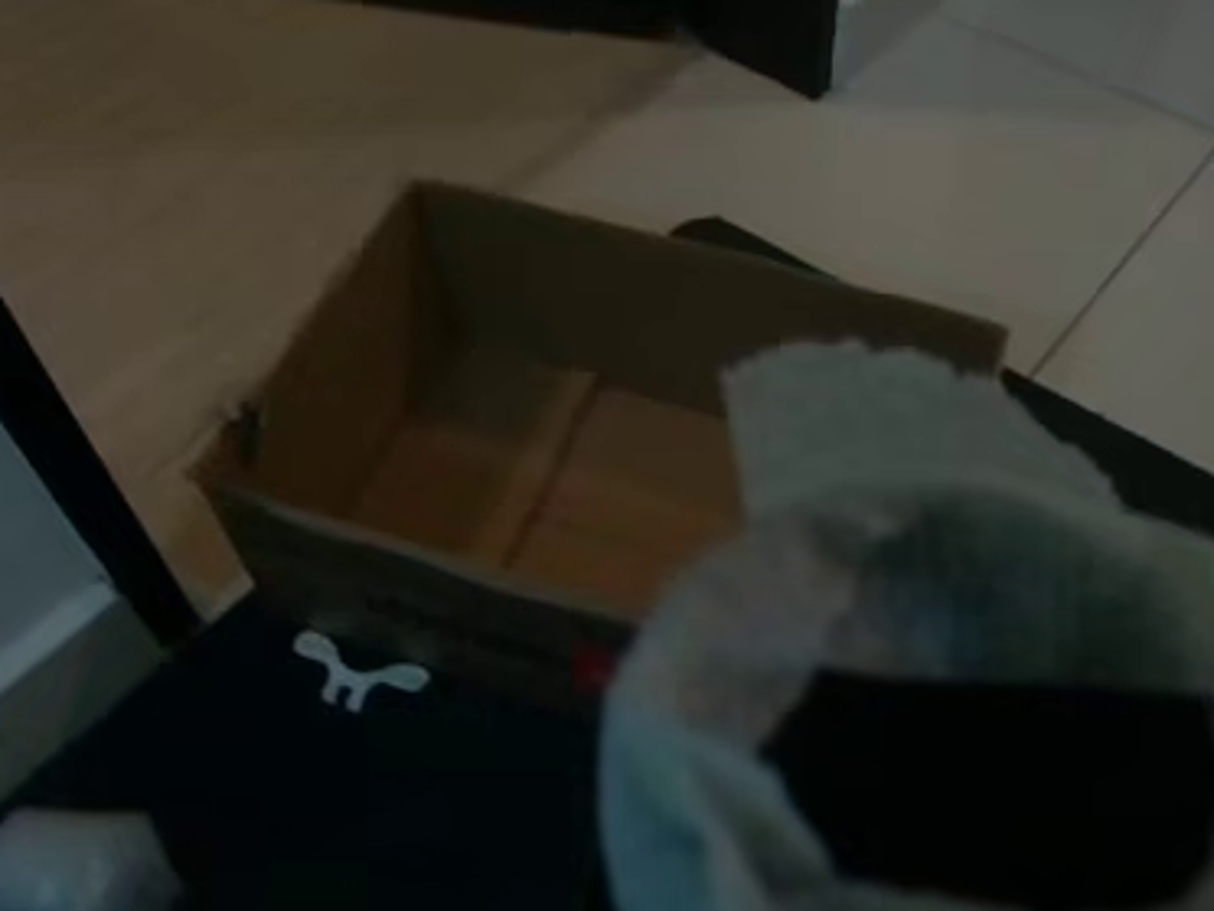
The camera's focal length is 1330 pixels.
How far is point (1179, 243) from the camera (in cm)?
129.7
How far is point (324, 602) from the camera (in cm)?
84.4
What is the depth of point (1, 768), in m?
0.806
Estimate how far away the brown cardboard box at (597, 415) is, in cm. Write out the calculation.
True span ≈ 32.6 cm
Endpoints: (523, 689), (647, 235)
Span in the image = √((647 - 523)² + (689 - 235)²) = 471 px
Distance = focal length × true span / span in the image = 1330 × 32.6 / 471 = 92.1 cm
